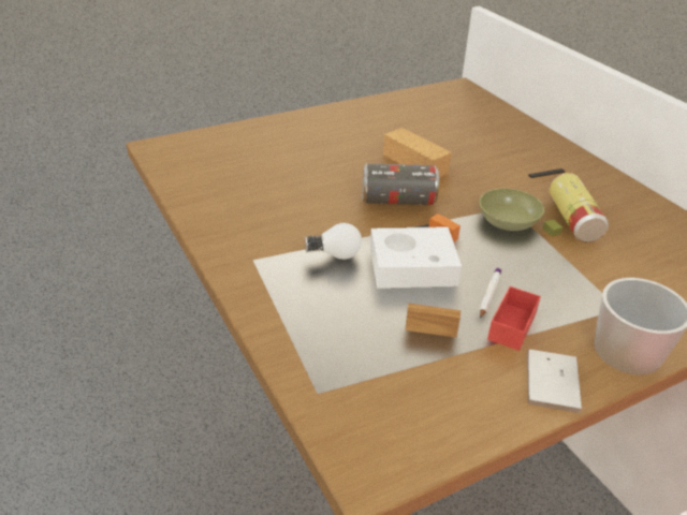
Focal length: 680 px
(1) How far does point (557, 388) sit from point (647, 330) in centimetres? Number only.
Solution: 12.4
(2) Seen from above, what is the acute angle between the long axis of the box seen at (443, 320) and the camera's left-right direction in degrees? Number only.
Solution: 10
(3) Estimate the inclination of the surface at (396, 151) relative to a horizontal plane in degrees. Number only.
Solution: 90
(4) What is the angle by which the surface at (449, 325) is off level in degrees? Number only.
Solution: 90
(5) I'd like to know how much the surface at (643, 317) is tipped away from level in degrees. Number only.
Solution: 82
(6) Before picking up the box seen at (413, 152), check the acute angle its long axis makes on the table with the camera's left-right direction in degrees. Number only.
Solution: 49
